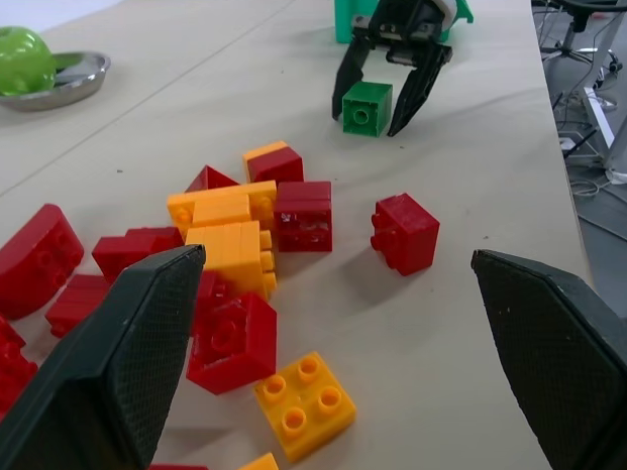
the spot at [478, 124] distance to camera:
33 centimeters
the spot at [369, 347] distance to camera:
18 centimeters
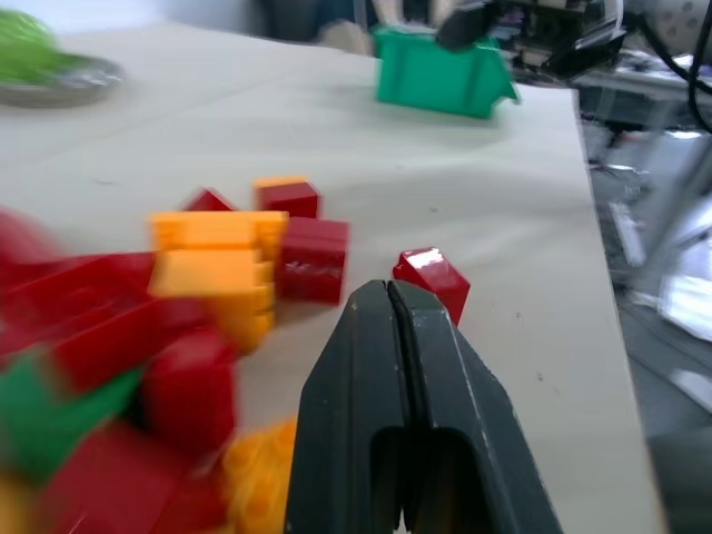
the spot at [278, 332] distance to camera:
19 centimeters
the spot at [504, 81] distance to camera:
49 centimeters
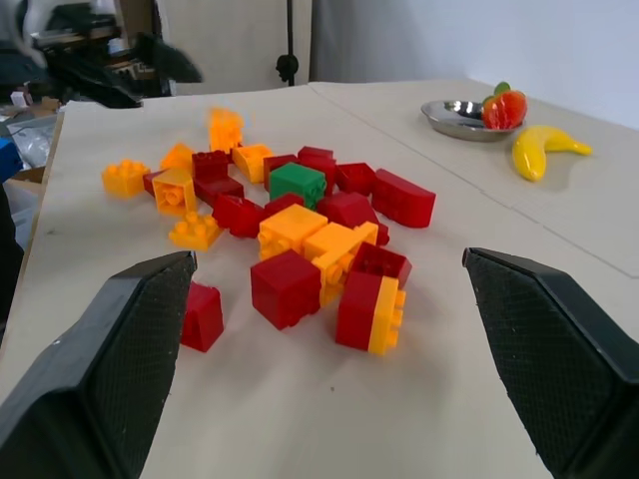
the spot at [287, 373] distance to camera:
20 centimeters
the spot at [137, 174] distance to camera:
35 centimeters
